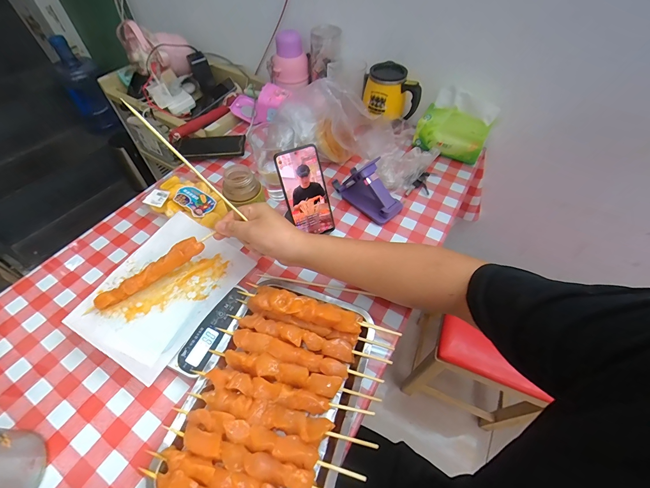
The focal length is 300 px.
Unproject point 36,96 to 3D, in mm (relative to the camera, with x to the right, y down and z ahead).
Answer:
(-1382, -709, 1416)

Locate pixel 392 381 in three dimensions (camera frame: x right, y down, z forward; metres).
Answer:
(0.242, 0.492, 1.056)

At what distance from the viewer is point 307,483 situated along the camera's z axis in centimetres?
32.0

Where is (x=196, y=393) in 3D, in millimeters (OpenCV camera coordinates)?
(-165, 192, 380)

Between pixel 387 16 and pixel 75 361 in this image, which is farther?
pixel 387 16

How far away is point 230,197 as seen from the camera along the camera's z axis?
47.8cm

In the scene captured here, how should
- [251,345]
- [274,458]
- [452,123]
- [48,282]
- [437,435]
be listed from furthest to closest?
1. [437,435]
2. [452,123]
3. [251,345]
4. [274,458]
5. [48,282]

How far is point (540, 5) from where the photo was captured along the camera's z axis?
28.8 centimetres

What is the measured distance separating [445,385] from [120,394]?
947 millimetres

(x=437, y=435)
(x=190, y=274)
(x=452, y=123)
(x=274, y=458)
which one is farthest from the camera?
(x=437, y=435)

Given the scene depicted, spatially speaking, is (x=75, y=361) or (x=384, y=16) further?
(x=384, y=16)

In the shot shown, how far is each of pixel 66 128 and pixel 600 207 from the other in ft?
6.988

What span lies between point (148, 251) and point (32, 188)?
1.444 meters

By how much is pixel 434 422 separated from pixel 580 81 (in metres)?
1.021

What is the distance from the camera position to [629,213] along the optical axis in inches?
22.74

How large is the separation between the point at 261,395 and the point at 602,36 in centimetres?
55.6

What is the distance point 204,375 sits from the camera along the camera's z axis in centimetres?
38.8

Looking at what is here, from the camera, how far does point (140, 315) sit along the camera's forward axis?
0.418 metres

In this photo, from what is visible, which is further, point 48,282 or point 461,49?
point 461,49

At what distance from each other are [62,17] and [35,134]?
58.0cm

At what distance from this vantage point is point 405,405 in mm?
1028

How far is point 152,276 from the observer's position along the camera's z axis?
0.425 m

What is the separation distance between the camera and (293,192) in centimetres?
51.3
